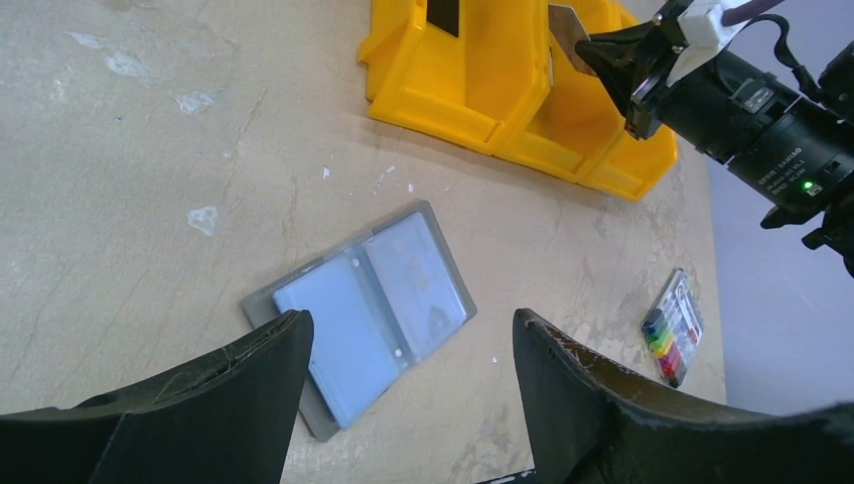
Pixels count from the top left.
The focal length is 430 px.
So how far away from us is the yellow three-part bin at pixel (466, 86) in this picture? Tell me briefly.

38.9 centimeters, roughly.

Align with the yellow three-part bin at pixel (466, 86): left or right? Tell me briefly.

Right.

